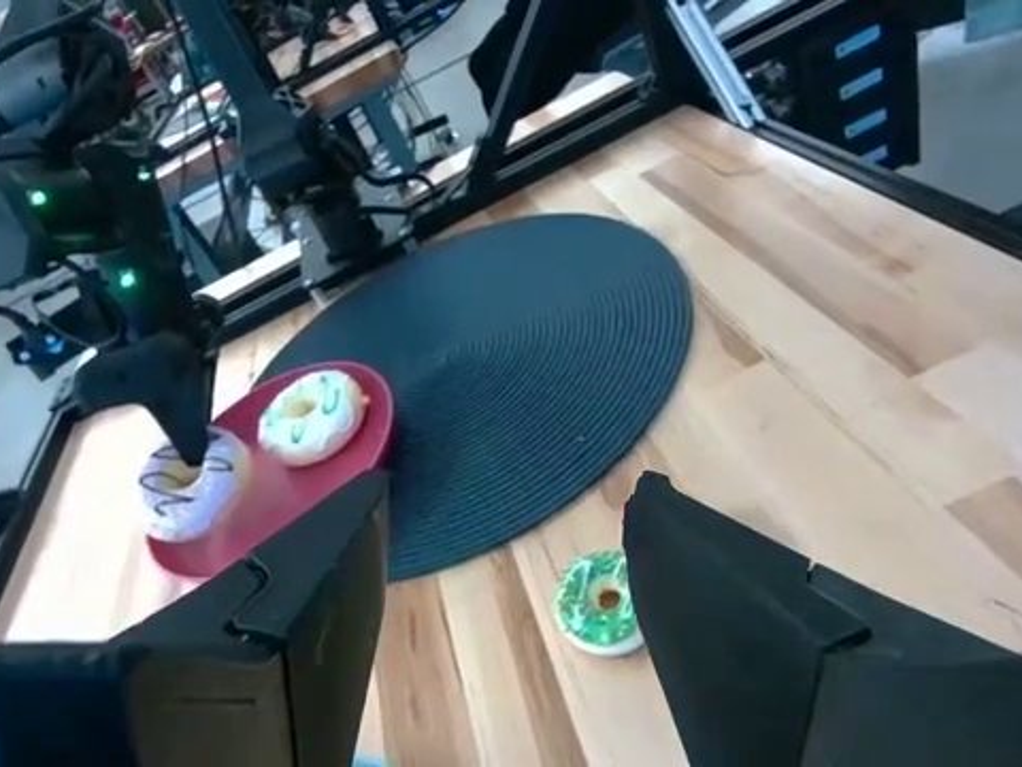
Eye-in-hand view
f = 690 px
Does the large mint-iced donut at pixel x=314, y=414 measure under 4.4 cm across? Reply YES or NO.
=> NO.
Would carrying the tiny green donut at pixel x=592, y=606 to the red plate at pixel x=286, y=491 move it farther from the camera or closer to the camera?
=> Farther.
Compared with the large mint-iced donut at pixel x=314, y=414, is the tiny green donut at pixel x=592, y=606 closer to the camera or farther from it?
=> Closer.
Toward the large mint-iced donut at pixel x=314, y=414 in the image: is the tiny green donut at pixel x=592, y=606 moved up or down?
=> Up.
Does the red plate at pixel x=286, y=491 need to be pushed right or left to be horizontally centred in the photo?
=> Right.
Left or right: which way does the red plate at pixel x=286, y=491 travel to reach the tiny green donut at pixel x=592, y=606 in this shot?
=> Right.
